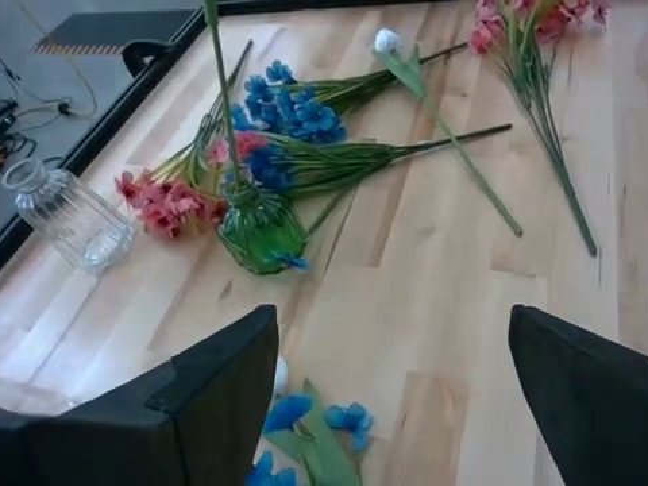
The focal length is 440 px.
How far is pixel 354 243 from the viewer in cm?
38.2

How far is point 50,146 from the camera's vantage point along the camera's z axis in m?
2.31

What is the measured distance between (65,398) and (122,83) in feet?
8.35

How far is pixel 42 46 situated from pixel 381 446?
371.3 centimetres

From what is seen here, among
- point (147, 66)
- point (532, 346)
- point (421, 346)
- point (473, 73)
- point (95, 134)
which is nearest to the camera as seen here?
point (532, 346)

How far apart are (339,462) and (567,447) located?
219 mm

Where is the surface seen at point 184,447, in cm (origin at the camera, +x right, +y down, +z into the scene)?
(-1.9, 2.8, 6.2)

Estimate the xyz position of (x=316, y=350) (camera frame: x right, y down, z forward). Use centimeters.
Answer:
(-0.5, 8.1, 33.1)

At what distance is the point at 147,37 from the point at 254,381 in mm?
3199

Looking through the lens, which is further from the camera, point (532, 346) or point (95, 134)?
point (95, 134)

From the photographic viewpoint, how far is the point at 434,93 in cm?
47.4

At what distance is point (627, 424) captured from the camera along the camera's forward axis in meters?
0.06

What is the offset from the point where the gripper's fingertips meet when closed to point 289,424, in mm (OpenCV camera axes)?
(-38, 88, 153)

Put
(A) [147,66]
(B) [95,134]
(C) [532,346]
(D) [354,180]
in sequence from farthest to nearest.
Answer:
(A) [147,66] > (B) [95,134] > (D) [354,180] > (C) [532,346]

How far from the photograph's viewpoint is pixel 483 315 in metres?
0.31

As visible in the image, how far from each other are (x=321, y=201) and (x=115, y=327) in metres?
0.21

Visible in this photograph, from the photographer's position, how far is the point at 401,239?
14.58 inches

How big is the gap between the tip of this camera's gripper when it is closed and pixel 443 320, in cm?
22.4

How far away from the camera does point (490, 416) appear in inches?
10.65

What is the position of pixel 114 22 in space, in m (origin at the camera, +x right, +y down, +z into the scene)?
(-1.406, -1.485, 3.041)

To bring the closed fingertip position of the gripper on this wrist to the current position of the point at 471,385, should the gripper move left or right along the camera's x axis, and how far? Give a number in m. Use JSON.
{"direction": "right", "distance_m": 0.081}

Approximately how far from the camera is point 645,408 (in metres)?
0.06

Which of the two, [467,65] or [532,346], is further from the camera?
[467,65]

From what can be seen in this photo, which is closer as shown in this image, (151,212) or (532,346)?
(532,346)

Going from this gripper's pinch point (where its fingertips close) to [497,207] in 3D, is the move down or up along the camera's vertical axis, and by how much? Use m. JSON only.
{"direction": "up", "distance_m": 0.051}

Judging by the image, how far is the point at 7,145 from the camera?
2.42 metres

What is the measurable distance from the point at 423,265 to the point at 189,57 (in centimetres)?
51.7
